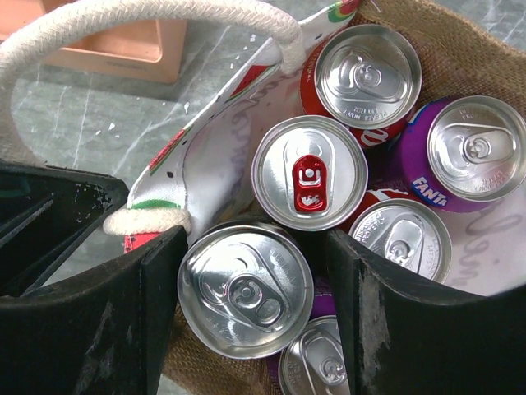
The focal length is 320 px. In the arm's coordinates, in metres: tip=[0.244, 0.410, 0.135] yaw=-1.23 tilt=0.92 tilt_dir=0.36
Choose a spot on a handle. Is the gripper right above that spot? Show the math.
Handle: pixel (77, 20)
Spot straight below the gripper: (262, 231)
Gap right in the picture ≈ -0.058 m
Gap up in the picture ≈ 0.072 m
Picture right, in the arm's axes = (cos(yaw), sin(yaw)) = (cos(-1.23), sin(-1.23)) = (0.334, -0.942)
Picture up, in the arm's axes = (-sin(yaw), cos(yaw)) = (0.942, 0.334)
Move = gap right × picture right + gap up × picture up = -0.058 × (0.334, -0.942) + 0.072 × (0.942, 0.334) = (0.048, 0.079) m
Target = tip + move = (0.244, 0.410) + (0.048, 0.079) = (0.292, 0.489) m
Distance to move = √(0.048² + 0.079²) = 0.092 m
Lined up (within 0.02 m)? 0.092 ≥ 0.02, so no
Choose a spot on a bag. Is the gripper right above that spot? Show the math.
Bag: pixel (464, 61)
Spot straight below the gripper: (262, 231)
Gap right in the picture ≈ 0.094 m
Gap up in the picture ≈ 0.078 m
Picture right, in the arm's axes = (cos(yaw), sin(yaw)) = (cos(-1.23), sin(-1.23)) = (0.334, -0.942)
Picture up, in the arm's axes = (-sin(yaw), cos(yaw)) = (0.942, 0.334)
Move = gap right × picture right + gap up × picture up = 0.094 × (0.334, -0.942) + 0.078 × (0.942, 0.334) = (0.105, -0.062) m
Target = tip + move = (0.244, 0.410) + (0.105, -0.062) = (0.349, 0.348) m
Distance to move = √(0.105² + (-0.062)²) = 0.122 m
Lined up (within 0.02 m)? 0.122 ≥ 0.02, so no
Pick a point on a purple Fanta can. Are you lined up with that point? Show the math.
Purple Fanta can: pixel (457, 155)
Spot straight below the gripper: (262, 231)
Gap right in the picture ≈ 0.097 m
Gap up in the picture ≈ 0.037 m
Picture right, in the arm's axes = (cos(yaw), sin(yaw)) = (cos(-1.23), sin(-1.23)) = (0.334, -0.942)
Picture up, in the arm's axes = (-sin(yaw), cos(yaw)) = (0.942, 0.334)
Move = gap right × picture right + gap up × picture up = 0.097 × (0.334, -0.942) + 0.037 × (0.942, 0.334) = (0.067, -0.079) m
Target = tip + move = (0.244, 0.410) + (0.067, -0.079) = (0.311, 0.331) m
Distance to move = √(0.067² + (-0.079)²) = 0.104 m
Lined up (within 0.02 m)? 0.104 ≥ 0.02, so no
